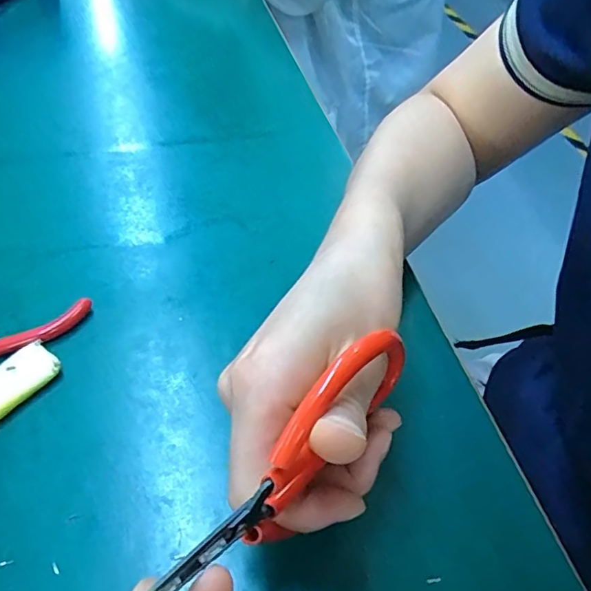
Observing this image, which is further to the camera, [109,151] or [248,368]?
[109,151]

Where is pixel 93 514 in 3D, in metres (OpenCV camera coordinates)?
(-0.092, 0.100, 0.237)

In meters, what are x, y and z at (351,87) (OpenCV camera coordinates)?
(0.082, -0.307, 0.844)

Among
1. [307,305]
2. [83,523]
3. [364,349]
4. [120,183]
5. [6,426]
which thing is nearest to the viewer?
[364,349]

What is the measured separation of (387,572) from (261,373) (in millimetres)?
117

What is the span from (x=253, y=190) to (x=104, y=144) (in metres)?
0.125

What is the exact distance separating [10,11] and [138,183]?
31.6 cm

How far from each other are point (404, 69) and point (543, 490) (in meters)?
0.731

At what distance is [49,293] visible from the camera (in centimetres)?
32.6

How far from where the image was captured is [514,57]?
0.329m

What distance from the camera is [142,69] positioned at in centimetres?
50.9

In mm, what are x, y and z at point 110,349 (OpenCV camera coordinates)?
(-103, 31, 298)

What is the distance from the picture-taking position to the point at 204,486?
0.820 feet

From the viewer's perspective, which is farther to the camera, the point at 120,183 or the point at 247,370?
the point at 120,183

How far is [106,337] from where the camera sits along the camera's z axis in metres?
0.302

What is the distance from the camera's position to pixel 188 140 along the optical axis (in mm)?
434

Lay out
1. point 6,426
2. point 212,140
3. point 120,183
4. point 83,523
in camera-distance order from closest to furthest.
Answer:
point 83,523
point 6,426
point 120,183
point 212,140

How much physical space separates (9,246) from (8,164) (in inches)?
3.52

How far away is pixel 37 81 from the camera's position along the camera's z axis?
481mm

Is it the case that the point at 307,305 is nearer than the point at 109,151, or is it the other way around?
the point at 307,305

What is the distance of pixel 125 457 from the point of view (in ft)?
0.840

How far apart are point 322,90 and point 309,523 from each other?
29.69 inches

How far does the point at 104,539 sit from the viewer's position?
0.230 metres
